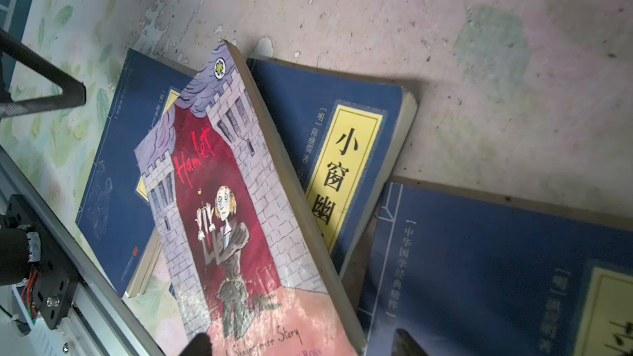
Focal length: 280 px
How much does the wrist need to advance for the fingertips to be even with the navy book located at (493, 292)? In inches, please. 1.2 in
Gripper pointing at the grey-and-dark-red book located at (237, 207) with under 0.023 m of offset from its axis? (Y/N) N
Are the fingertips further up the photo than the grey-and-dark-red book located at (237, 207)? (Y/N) N
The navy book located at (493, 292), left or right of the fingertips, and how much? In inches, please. 3.6 in to the right
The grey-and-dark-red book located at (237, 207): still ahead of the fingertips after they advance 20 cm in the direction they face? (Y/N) N
